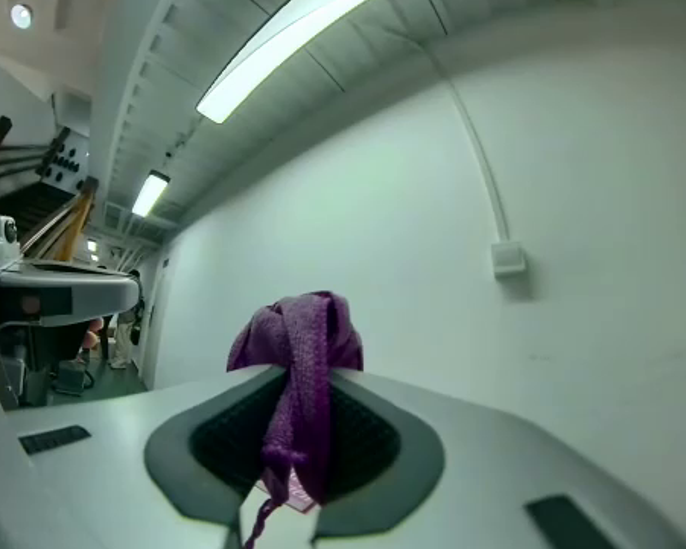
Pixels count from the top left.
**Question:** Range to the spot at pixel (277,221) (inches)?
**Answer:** 50.4 in

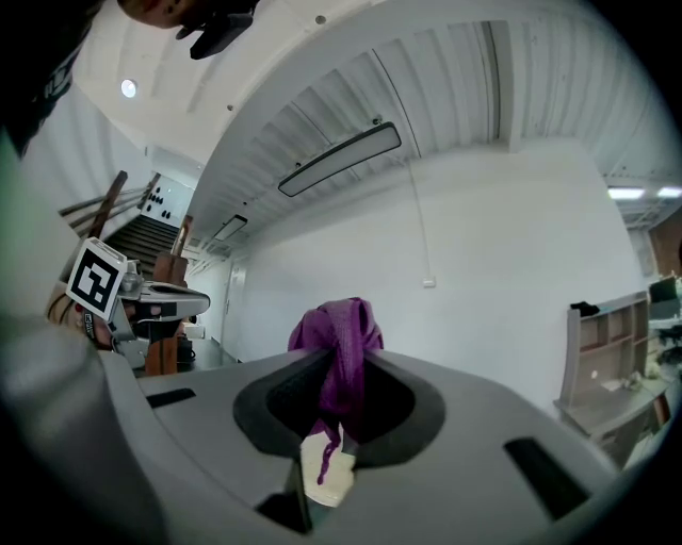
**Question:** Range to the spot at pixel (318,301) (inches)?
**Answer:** 64.7 in

